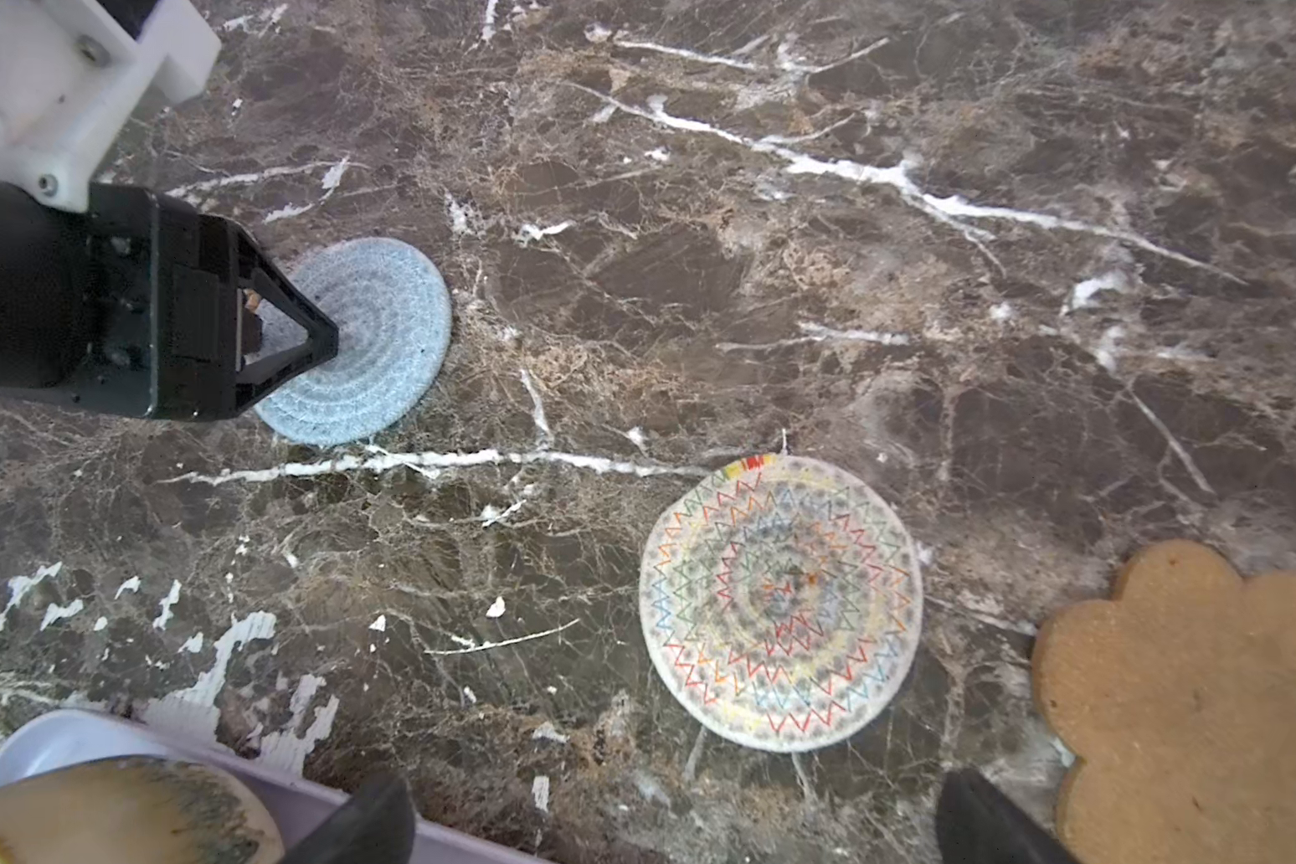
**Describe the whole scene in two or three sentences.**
A brown marble-patterned surface with white veins holds a round blue-grey mat, a round cream mat with colourful zigzag stitching, and a tan scalloped piece at the right. A black and white robotic arm reaches in from the left over the blue-grey mat. A pale lavender tray holding a rounded, cream-coloured object with dark marks sits in the lower left corner, and two dark gripper fingertips show along the bottom edge.

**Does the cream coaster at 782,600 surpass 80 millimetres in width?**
Yes

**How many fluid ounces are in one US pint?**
There are 16 US fluid ounces in one US pint.

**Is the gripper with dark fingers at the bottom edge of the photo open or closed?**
It is open.

